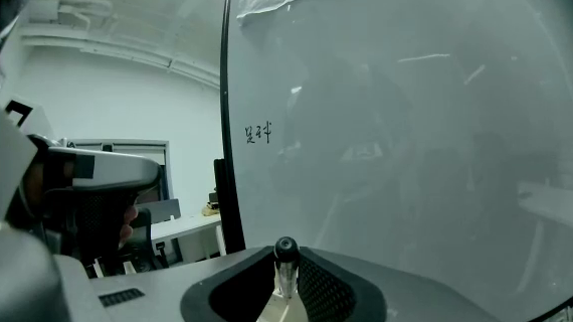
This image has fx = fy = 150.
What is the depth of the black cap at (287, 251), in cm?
10.4
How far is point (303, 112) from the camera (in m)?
0.171
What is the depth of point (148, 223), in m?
0.847
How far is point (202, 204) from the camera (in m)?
2.091
